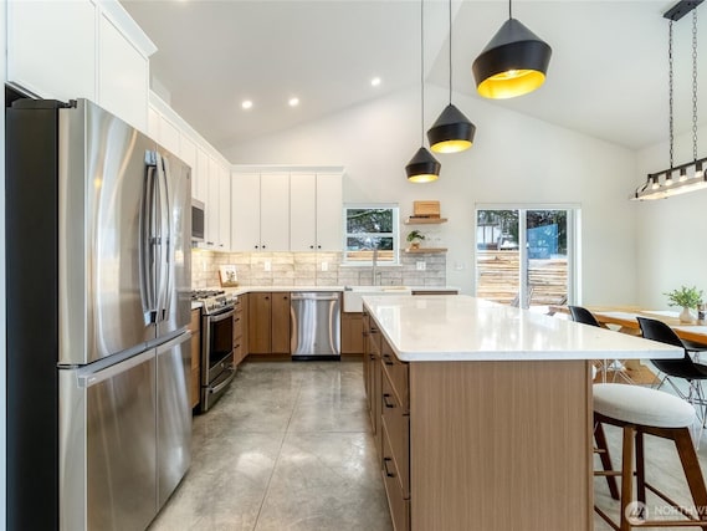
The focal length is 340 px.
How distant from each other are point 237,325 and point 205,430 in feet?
4.55

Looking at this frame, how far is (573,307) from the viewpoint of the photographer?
333 cm

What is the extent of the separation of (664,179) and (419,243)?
8.58ft

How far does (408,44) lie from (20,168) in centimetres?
389

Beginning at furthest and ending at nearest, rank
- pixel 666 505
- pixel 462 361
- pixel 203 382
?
pixel 203 382, pixel 666 505, pixel 462 361

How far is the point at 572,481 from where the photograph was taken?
1.17m

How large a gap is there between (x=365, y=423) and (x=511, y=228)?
12.7 ft

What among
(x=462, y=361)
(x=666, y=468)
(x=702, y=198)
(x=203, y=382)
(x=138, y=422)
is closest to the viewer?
(x=462, y=361)

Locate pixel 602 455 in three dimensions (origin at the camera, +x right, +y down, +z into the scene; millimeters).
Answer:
(1322, 1016, 1847)

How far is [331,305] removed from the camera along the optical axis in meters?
4.33

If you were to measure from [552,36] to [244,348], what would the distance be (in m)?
4.69

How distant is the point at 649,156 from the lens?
4873 mm

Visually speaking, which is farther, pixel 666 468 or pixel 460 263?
pixel 460 263

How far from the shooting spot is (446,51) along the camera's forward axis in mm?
4211

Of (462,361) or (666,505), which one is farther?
(666,505)

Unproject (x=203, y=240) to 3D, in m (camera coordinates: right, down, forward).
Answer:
(-1.56, -0.25, 3.41)

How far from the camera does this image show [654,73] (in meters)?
3.60

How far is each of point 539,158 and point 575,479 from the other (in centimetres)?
496

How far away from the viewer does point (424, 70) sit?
4.61m

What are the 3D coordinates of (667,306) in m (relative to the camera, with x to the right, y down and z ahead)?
(4.17, 0.55, 4.64)

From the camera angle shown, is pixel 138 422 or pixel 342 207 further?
pixel 342 207

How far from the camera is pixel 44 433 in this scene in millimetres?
1110

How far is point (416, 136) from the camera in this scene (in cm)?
500
